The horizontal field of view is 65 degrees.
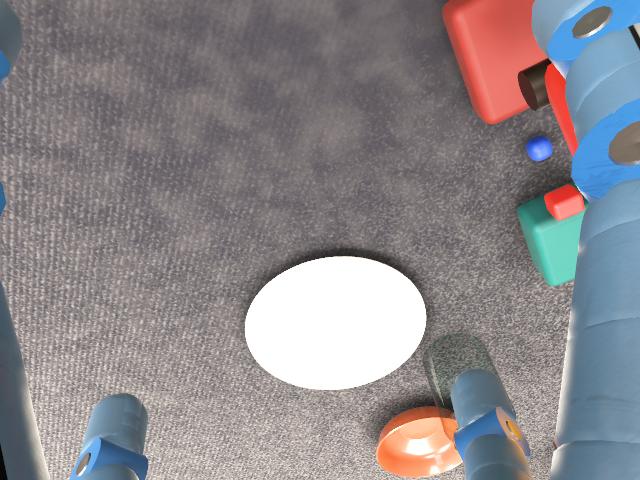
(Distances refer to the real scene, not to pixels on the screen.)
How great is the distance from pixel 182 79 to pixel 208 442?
0.630 meters

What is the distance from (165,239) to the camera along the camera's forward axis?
24.78 inches

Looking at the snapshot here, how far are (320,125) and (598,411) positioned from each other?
1.749 feet

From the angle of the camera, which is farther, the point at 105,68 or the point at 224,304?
the point at 224,304

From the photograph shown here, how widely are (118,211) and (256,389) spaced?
368 mm

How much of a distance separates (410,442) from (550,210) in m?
0.519

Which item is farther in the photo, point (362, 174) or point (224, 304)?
point (224, 304)

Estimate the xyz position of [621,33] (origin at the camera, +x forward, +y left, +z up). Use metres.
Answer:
(0.078, -0.047, 0.032)

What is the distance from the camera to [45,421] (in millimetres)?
808

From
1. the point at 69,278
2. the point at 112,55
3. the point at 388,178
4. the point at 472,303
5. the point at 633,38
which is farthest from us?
the point at 472,303

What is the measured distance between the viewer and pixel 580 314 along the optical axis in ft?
0.184

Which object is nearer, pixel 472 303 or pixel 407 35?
pixel 407 35

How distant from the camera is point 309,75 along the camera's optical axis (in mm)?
528

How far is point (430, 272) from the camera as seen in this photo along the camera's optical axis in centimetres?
69.2

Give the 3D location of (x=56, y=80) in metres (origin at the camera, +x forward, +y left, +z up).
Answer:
(0.512, 0.270, 0.164)

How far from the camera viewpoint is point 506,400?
162 mm

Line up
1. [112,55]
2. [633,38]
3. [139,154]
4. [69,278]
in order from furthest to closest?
1. [69,278]
2. [139,154]
3. [112,55]
4. [633,38]

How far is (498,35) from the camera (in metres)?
0.470

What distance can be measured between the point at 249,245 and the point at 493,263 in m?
0.336

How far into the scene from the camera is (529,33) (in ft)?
1.546

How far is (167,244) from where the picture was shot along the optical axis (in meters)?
0.634

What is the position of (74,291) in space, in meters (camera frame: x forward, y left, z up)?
(0.665, 0.327, -0.069)

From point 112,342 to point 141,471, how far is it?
2.067ft
